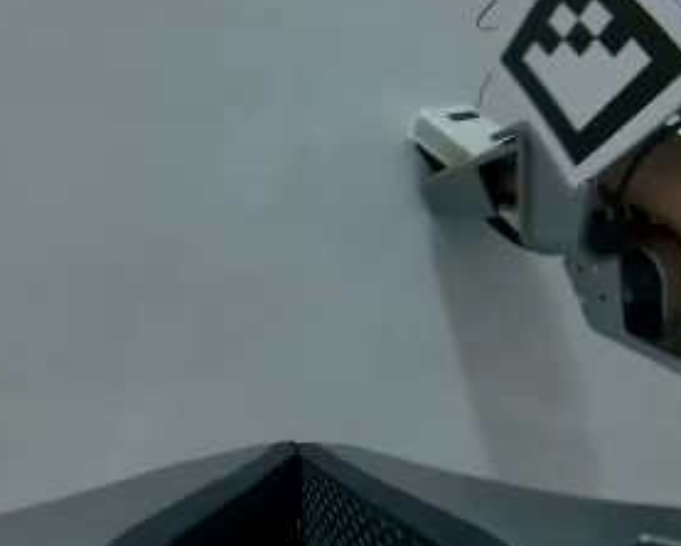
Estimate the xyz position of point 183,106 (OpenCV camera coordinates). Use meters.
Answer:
(-0.102, -0.110, 0.217)

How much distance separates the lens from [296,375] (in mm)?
237

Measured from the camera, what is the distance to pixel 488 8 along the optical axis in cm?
28.3

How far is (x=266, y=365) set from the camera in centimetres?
23.2

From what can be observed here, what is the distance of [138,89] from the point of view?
8.23 inches

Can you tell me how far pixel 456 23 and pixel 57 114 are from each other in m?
0.32

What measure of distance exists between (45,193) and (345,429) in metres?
0.26

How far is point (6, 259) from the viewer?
0.611 feet

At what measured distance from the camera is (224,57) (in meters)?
0.22

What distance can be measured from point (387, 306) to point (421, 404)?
78 mm

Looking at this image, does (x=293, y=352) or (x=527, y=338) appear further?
(x=527, y=338)

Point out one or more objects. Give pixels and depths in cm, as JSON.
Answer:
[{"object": "board face-on", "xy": [254, 151], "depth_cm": 23.0}]

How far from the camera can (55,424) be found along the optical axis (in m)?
0.20

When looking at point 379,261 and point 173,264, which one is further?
point 379,261

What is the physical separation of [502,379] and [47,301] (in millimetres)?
333

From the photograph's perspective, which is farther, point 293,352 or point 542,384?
point 542,384

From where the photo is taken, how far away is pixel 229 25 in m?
0.23

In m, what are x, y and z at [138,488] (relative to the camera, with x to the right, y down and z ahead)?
(-0.132, 0.146, 0.207)
